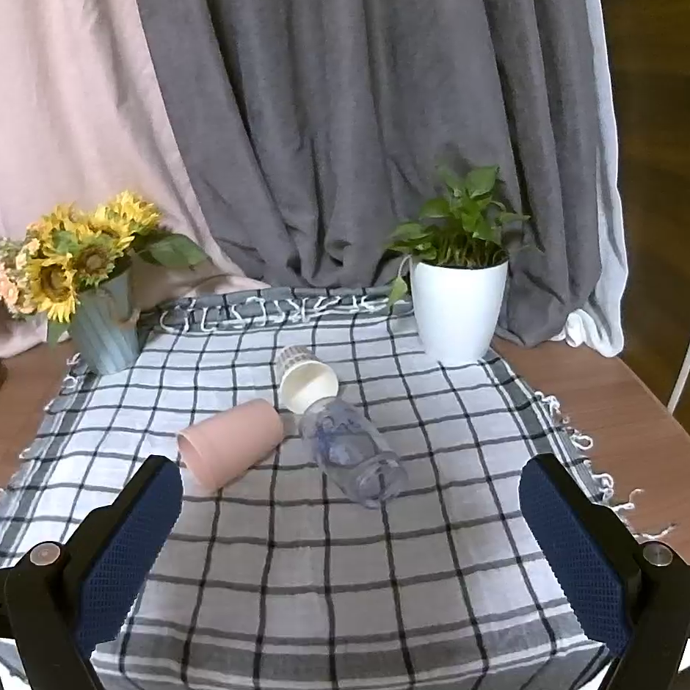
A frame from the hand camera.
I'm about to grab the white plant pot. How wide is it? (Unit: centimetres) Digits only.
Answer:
11.8
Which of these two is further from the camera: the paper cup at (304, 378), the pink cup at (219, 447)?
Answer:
paper cup
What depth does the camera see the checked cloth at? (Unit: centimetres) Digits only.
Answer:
33.2
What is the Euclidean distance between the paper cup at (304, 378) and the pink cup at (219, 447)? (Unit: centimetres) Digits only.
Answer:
14.9
